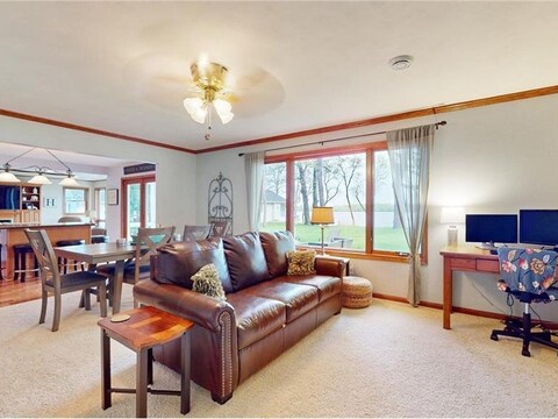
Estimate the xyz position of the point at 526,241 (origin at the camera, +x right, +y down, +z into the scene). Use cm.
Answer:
(252, 33, 293)

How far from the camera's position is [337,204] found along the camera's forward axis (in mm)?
4505

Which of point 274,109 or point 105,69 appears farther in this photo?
point 274,109

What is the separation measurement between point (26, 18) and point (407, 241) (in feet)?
13.4

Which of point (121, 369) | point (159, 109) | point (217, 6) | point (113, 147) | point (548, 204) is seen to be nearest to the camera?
point (217, 6)

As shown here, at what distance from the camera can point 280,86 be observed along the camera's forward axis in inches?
117

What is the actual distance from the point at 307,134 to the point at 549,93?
2898 millimetres

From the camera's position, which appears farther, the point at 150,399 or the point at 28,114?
the point at 28,114

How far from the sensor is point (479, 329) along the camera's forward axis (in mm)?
2959

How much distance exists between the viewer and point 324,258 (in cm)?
362

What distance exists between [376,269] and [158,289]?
2.87m

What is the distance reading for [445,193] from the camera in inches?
140

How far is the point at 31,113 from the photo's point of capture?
154 inches

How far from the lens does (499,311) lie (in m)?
3.25

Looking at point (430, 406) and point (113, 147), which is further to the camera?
point (113, 147)

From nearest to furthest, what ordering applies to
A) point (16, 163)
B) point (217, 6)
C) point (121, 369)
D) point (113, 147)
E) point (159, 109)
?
point (217, 6)
point (121, 369)
point (159, 109)
point (113, 147)
point (16, 163)

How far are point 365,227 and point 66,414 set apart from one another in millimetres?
3612

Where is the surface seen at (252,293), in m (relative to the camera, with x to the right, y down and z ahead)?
(-0.23, 0.77, 2.73)

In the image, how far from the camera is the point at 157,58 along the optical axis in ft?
8.03

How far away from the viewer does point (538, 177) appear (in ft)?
9.96

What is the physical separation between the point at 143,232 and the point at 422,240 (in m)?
3.43

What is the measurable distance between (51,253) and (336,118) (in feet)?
12.0

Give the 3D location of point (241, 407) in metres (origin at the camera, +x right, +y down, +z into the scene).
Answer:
(-0.23, 1.24, 1.87)
